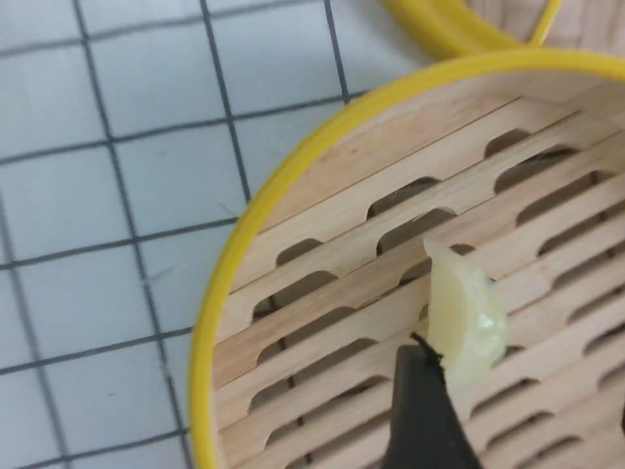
The point at column 577, row 298 is at a depth of 8 inches.
As the crow flies, the point at column 311, row 440 to the point at column 351, row 66 is 6 inches.
Along the camera's viewing axis, the point at column 351, row 66 is 9 inches out.
Seen from the camera, the point at column 24, row 85 lies at a depth of 9 inches.
The point at column 311, row 440 is at a depth of 8 inches.
Along the camera's viewing axis, the point at column 181, row 137 is 9 inches out.
